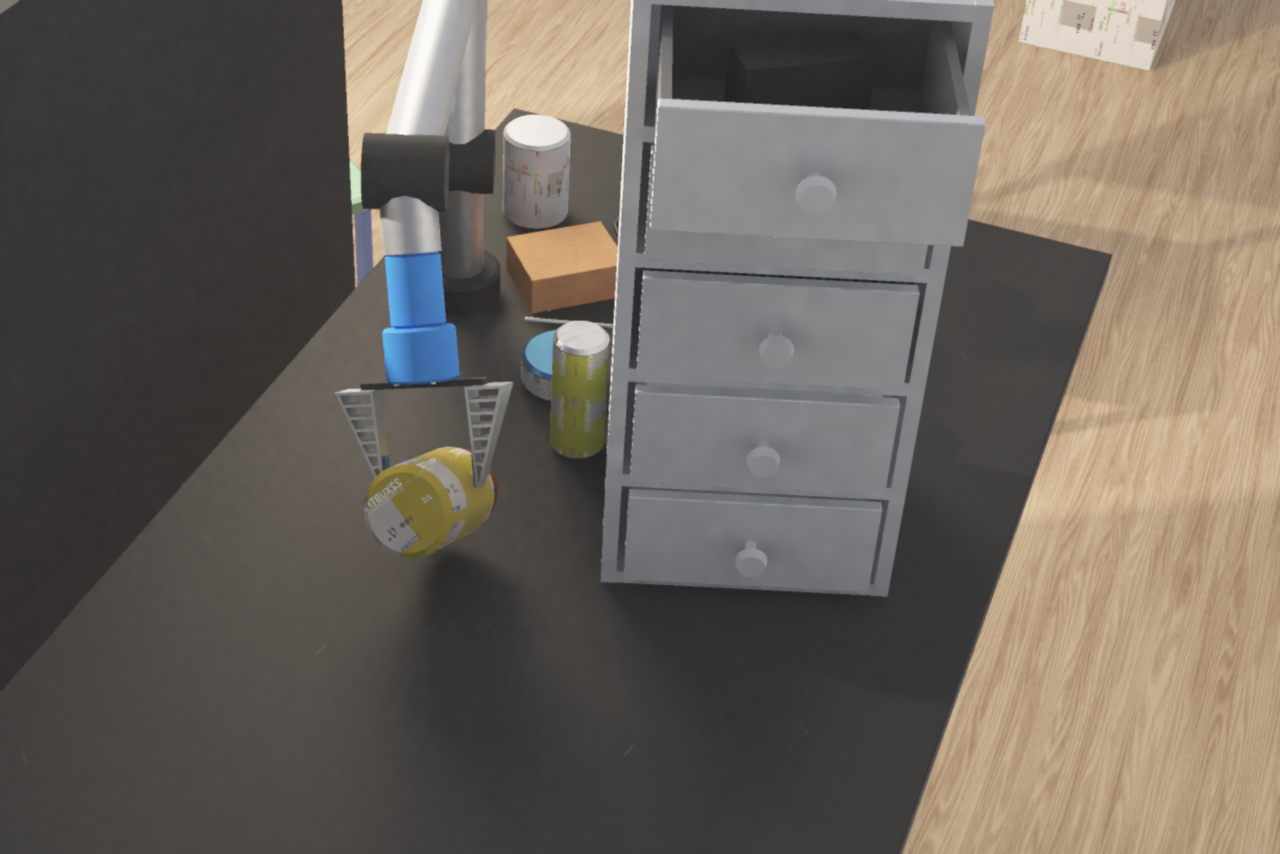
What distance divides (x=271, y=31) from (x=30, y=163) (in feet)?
1.537

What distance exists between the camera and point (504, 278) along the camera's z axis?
7.115ft

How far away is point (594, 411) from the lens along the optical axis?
1903 millimetres

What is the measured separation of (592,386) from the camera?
1881mm

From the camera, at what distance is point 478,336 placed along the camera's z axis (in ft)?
6.840

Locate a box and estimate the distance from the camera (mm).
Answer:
(563, 266), 2117 mm

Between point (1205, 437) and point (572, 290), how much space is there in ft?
5.844

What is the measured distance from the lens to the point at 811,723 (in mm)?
1687

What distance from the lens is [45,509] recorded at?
2121mm

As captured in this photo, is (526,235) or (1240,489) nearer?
(526,235)

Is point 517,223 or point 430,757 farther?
point 517,223

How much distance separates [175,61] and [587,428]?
0.631 meters

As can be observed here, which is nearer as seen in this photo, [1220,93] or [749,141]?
[749,141]

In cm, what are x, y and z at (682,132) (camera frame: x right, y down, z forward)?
(2.9, -19.9, 134.6)

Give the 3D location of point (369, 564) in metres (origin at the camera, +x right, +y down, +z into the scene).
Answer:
(-0.246, 0.125, 1.809)

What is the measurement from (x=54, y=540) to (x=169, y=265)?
331 mm

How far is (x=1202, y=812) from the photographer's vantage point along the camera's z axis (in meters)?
2.861

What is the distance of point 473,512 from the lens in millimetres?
1751
